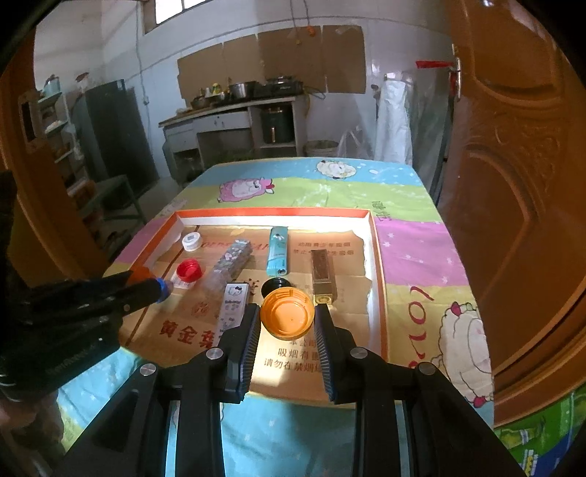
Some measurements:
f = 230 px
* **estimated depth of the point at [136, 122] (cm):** 193
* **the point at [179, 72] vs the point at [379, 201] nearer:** point at [379, 201]
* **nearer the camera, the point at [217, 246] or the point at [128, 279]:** point at [128, 279]
